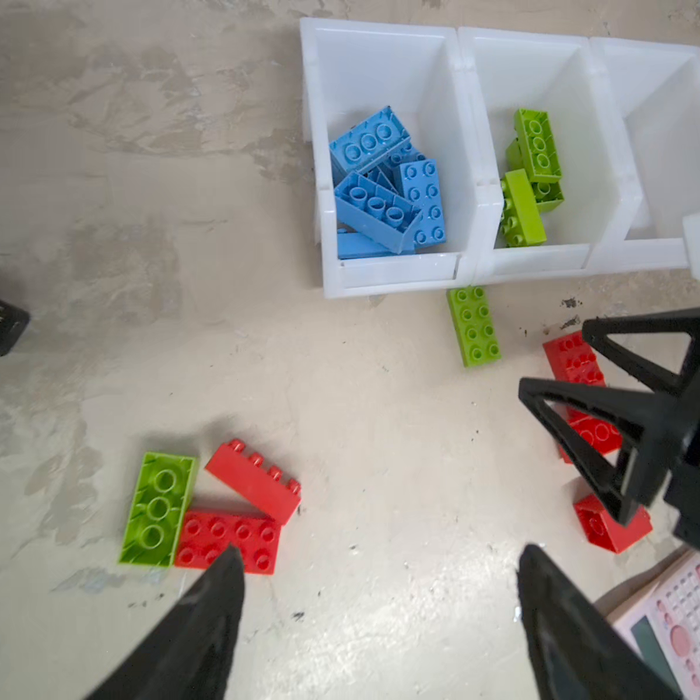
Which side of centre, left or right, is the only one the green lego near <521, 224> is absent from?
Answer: left
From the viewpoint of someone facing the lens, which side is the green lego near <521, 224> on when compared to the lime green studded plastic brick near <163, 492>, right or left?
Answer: left
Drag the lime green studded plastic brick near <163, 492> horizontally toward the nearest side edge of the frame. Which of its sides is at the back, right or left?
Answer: right
